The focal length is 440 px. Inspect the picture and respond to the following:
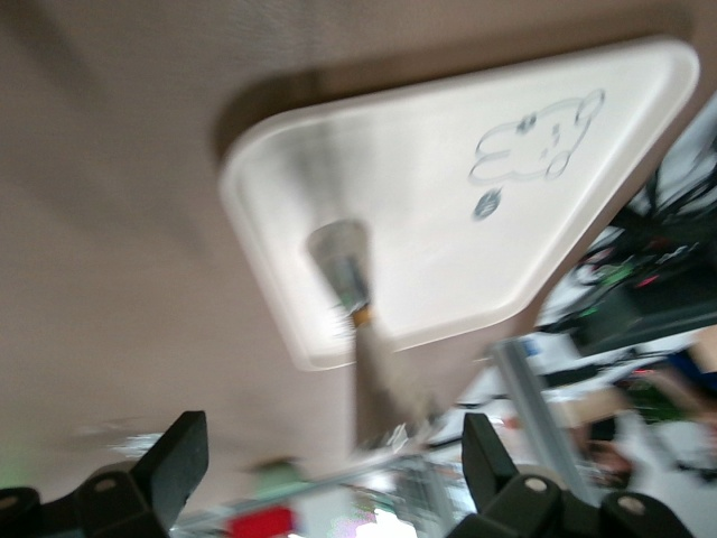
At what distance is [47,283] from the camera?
0.717 ft

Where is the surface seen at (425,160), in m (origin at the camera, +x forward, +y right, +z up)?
(0.210, 0.030, 0.055)

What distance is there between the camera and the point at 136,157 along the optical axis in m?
0.167

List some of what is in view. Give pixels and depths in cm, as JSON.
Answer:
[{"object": "tray", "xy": [448, 156], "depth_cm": 21.1}, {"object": "bottle", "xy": [342, 263], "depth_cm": 23.7}]

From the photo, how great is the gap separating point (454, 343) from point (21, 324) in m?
0.406

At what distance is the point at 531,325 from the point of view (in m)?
0.533

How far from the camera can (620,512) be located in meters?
0.093

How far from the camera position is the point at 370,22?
144mm

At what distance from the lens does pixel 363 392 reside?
0.198 meters

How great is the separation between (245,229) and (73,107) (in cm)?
8.8

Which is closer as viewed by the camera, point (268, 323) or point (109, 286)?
point (109, 286)

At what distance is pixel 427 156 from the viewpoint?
207 millimetres

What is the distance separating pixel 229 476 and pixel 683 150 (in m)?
1.048

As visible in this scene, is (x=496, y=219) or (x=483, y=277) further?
(x=483, y=277)

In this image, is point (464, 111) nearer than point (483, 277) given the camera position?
Yes

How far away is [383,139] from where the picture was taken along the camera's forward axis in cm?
18.9

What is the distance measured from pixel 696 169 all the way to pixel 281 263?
28.6cm

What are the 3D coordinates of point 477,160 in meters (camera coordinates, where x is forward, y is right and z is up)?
(0.221, 0.059, 0.058)
